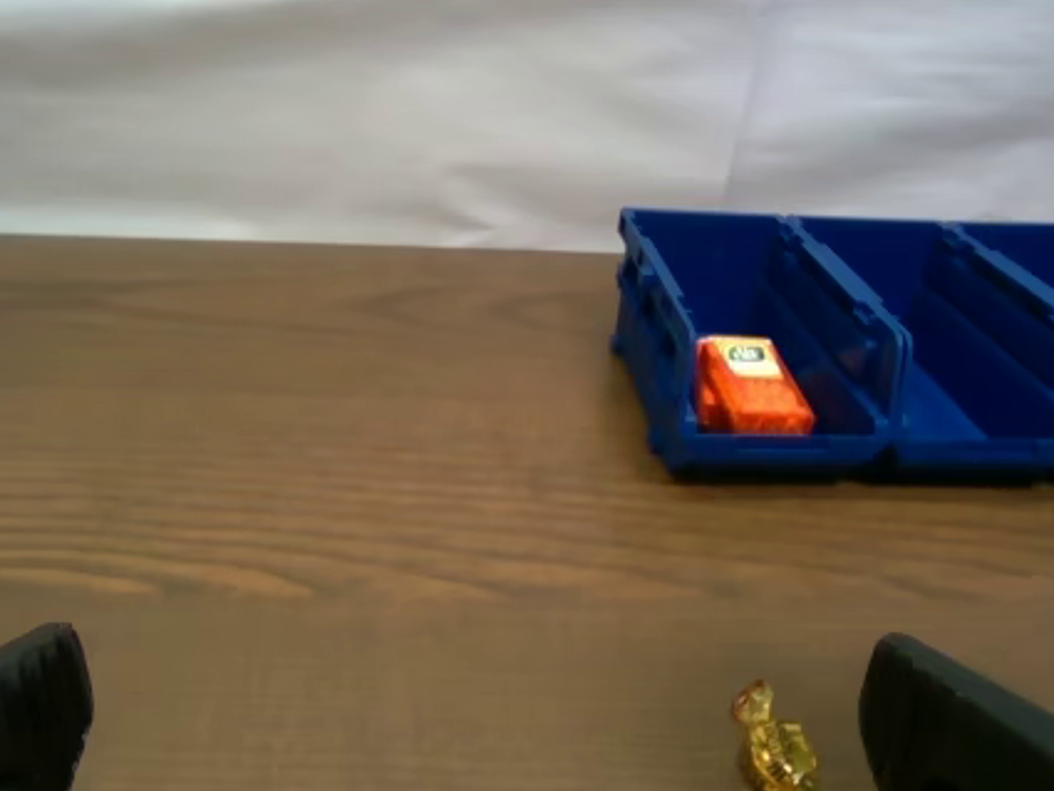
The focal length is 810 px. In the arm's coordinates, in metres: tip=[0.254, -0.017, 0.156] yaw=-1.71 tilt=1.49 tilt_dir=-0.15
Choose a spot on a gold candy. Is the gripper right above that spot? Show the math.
Gold candy: pixel (777, 752)
Spot straight below the gripper: below the image
Gap right in the image ≈ 0.105 m
Gap up in the image ≈ 0.100 m
Image right, in the arm's axes = (cos(yaw), sin(yaw)) = (cos(-1.71), sin(-1.71)) = (-0.139, -0.990)
Image up, in the arm's axes = (-sin(yaw), cos(yaw)) = (0.990, -0.139)
Move = gap right * image right + gap up * image up = 0.105 * (-0.139, -0.990) + 0.100 * (0.990, -0.139) = (0.084, -0.118) m
New position = tip + move = (0.254, -0.017) + (0.084, -0.118) = (0.338, -0.135) m
Distance to move = sqrt(0.084^2 + (-0.118)^2) = 0.145 m
Lined up (within 0.02 m)? 0.145 >= 0.02, so no
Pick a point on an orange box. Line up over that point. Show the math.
Orange box: pixel (750, 395)
Spot straight below the gripper: below the image
Gap right in the image ≈ 0.126 m
Gap up in the image ≈ 0.261 m
Image right, in the arm's axes = (cos(yaw), sin(yaw)) = (cos(-1.71), sin(-1.71)) = (-0.139, -0.990)
Image up, in the arm's axes = (-sin(yaw), cos(yaw)) = (0.990, -0.139)
Move = gap right * image right + gap up * image up = 0.126 * (-0.139, -0.990) + 0.261 * (0.990, -0.139) = (0.241, -0.161) m
New position = tip + move = (0.254, -0.017) + (0.241, -0.161) = (0.495, -0.178) m
Distance to move = sqrt(0.241^2 + (-0.161)^2) = 0.290 m
Already lined up (within 0.02 m)? 0.290 >= 0.02, so no
